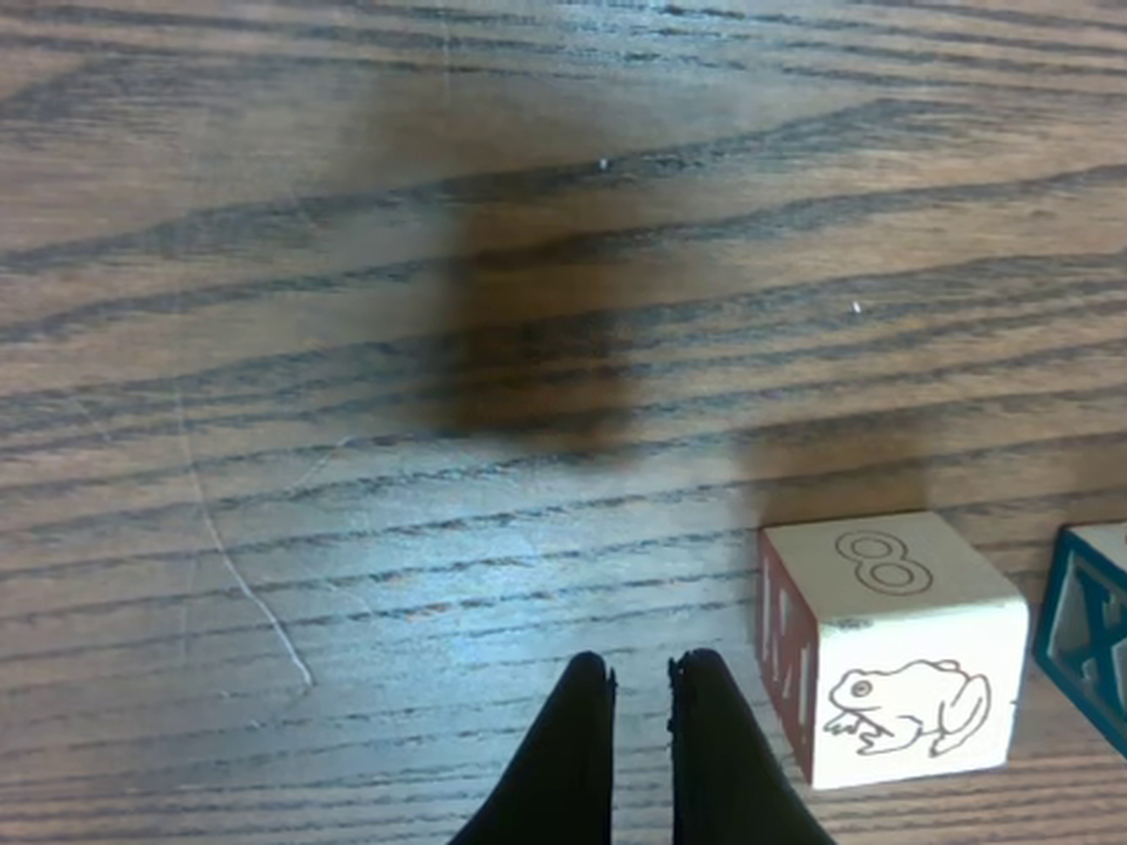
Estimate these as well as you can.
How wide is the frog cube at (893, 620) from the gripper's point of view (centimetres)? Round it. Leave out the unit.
4
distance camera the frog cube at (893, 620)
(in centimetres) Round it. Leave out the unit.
10
